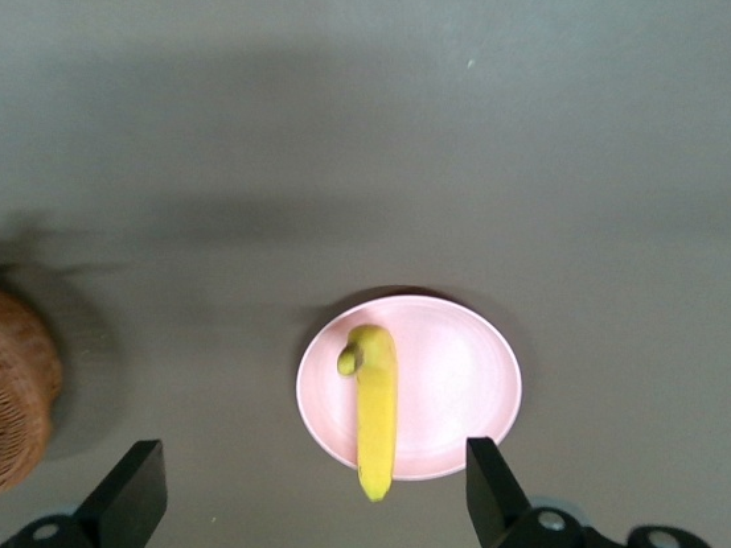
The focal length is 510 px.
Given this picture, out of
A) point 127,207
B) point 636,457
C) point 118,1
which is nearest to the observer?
point 118,1

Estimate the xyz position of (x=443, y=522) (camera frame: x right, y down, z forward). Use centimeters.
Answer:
(8.3, 26.7, 55.6)

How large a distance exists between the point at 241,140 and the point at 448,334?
0.237 meters

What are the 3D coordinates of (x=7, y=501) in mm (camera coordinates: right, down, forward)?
(-405, 257, 567)

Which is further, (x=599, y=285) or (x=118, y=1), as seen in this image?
(x=599, y=285)

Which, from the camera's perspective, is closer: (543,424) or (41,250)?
(41,250)

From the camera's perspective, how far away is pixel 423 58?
1.199 ft

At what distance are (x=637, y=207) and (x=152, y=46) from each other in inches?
15.42

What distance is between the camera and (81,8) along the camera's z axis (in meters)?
0.357

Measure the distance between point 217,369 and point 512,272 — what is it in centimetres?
28.3

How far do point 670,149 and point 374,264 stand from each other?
243mm

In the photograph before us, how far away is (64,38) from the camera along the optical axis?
1.200 ft

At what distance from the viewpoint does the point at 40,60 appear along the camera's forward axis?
14.66 inches

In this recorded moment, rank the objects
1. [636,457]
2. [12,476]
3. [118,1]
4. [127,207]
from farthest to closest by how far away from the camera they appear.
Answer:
[636,457]
[12,476]
[127,207]
[118,1]

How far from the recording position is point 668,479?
1.706 ft

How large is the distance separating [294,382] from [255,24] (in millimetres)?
310

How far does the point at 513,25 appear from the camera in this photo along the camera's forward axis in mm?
355

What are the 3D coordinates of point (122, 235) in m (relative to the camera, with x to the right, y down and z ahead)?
(-0.209, -0.033, 0.430)

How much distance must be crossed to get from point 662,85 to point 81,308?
512mm

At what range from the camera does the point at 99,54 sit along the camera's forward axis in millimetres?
370

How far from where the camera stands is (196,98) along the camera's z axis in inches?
15.02

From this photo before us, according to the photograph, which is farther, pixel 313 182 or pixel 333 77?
pixel 313 182

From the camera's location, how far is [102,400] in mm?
503
